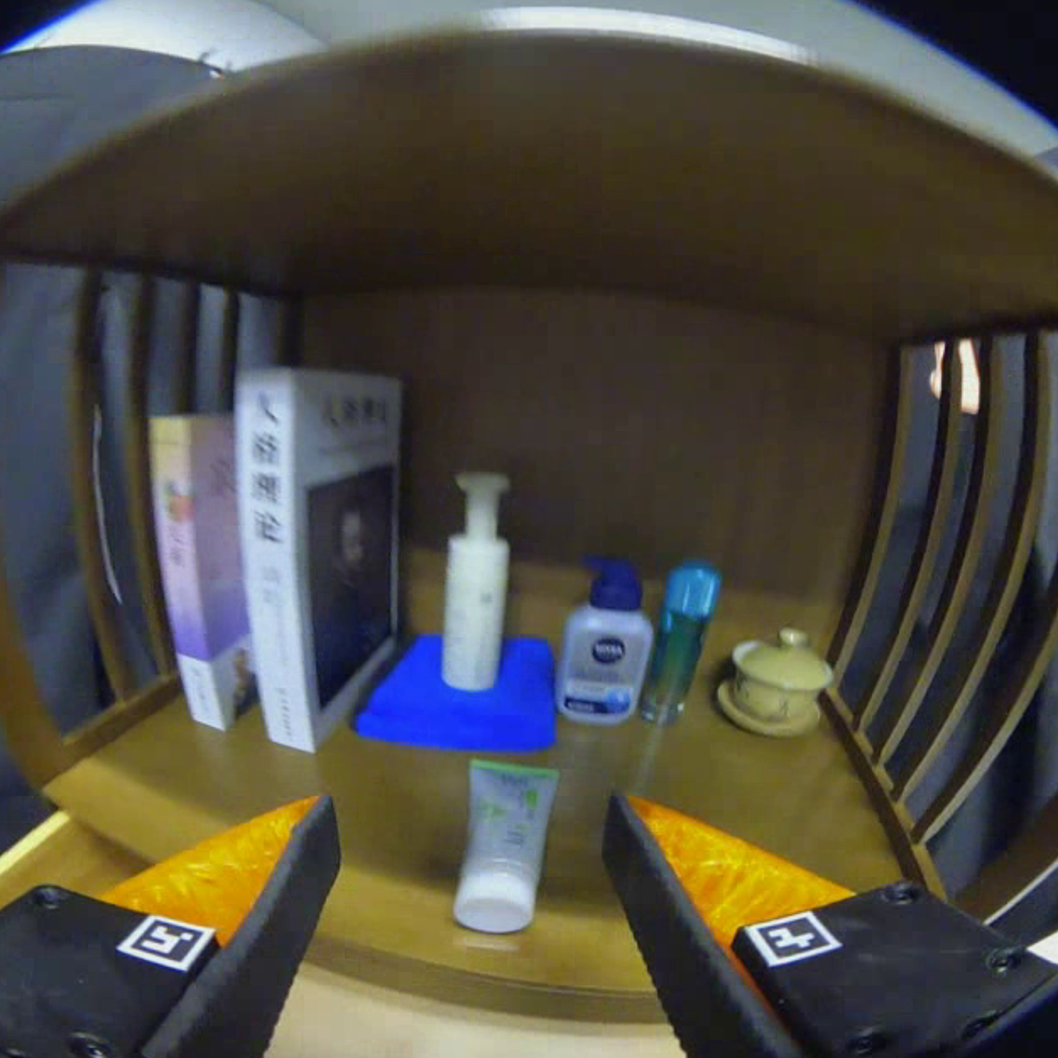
Q1. If you stretched a string from the thin teal bottle @ (681,639) straight to the small lidded cup @ (779,673), how long would it be?
1) 9 cm
2) 33 cm
3) 17 cm
A1. 1)

Q2. What would you say the width of the short bottle @ (607,641) is?
1) 6 cm
2) 12 cm
3) 3 cm
4) 2 cm
A2. 1)

Q3. What depth would a depth sensor at the camera report for the tall white pump bottle @ (477,585)?
1) 75 cm
2) 148 cm
3) 19 cm
4) 38 cm
A3. 4)

Q4. The countertop @ (401,813) and the small tube @ (504,845): which of them is farther from the lens?
1) the countertop
2) the small tube
A4. 1)

